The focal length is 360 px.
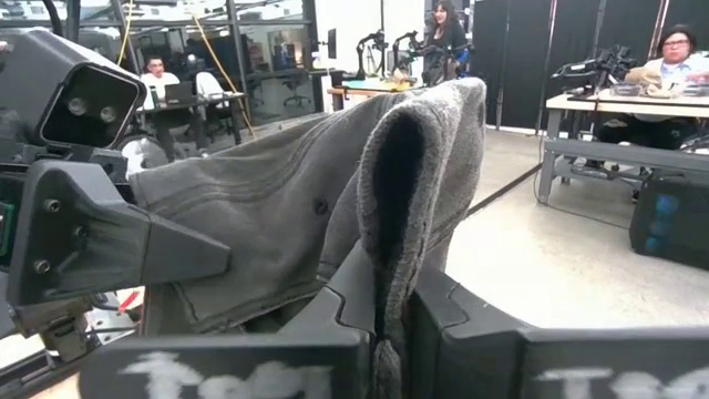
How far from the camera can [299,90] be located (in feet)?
18.78

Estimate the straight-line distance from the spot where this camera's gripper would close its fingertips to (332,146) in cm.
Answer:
8.7

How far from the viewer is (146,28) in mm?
4319

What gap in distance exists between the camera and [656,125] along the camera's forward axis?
2380 millimetres

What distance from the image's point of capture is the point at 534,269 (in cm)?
223.8

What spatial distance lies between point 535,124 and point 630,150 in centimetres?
227.9

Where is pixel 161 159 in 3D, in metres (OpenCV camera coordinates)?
(-1.826, -0.368, 3.418)

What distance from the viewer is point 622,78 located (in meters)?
2.72

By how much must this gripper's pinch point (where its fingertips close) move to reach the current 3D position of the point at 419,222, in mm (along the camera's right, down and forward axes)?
(4, -13, -28)

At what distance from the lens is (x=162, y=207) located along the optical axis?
0.19m

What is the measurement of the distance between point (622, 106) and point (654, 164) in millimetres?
424

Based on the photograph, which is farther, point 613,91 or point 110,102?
point 613,91

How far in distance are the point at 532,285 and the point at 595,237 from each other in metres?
0.81

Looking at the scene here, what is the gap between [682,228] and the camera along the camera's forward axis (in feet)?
6.87

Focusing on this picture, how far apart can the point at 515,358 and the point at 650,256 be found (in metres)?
2.92

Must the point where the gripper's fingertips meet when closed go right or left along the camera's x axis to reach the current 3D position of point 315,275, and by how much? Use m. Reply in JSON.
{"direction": "left", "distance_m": 0.030}

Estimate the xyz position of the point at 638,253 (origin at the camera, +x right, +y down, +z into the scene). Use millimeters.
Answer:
(1843, 358, 2306)

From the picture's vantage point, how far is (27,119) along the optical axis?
0.17m

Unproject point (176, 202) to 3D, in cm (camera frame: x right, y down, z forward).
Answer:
(-9.2, 0.2, 18.7)

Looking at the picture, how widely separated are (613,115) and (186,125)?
4.41m

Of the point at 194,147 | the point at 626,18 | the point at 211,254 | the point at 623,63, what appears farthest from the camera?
the point at 194,147

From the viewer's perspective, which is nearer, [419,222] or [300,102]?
[419,222]

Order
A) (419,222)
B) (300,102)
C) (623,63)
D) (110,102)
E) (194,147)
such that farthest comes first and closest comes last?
(300,102) > (194,147) > (623,63) > (110,102) > (419,222)

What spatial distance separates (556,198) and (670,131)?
37.90 inches

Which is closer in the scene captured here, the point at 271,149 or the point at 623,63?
the point at 271,149

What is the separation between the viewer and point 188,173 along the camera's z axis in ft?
0.64

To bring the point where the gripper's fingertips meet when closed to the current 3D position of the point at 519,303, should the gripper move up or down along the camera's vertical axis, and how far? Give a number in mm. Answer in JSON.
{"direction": "down", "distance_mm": 558}
